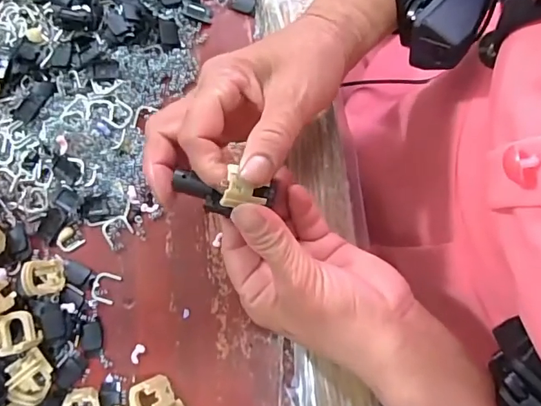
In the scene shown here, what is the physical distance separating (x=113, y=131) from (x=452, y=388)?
0.828 ft

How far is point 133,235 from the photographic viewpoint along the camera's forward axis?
12.04 inches

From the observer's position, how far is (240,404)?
11.33 inches

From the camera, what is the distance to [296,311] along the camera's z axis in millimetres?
227

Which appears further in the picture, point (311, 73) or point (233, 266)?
point (233, 266)

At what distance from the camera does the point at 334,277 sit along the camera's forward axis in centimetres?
22.6

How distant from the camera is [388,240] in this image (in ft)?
1.185

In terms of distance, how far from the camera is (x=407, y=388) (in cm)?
21.7

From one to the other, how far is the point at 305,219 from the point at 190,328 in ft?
0.355

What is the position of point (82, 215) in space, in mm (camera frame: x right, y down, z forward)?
(-128, 8, 303)

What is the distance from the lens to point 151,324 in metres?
0.295

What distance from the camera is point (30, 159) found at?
308 millimetres

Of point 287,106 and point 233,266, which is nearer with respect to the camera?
point 287,106

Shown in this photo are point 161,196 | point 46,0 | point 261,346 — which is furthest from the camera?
point 46,0

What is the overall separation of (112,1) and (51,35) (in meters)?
0.052

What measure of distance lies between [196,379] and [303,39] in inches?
8.35

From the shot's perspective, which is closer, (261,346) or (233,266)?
(233,266)

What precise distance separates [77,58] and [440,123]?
0.859 feet

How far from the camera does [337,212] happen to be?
29.4 cm

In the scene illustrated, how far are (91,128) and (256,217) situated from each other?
0.160m

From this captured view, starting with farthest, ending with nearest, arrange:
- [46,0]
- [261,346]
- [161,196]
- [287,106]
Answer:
1. [46,0]
2. [261,346]
3. [161,196]
4. [287,106]

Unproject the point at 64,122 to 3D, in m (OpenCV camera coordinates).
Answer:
(-0.145, -0.057, 0.311)

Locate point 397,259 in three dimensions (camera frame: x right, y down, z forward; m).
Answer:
(0.094, 0.042, 0.352)
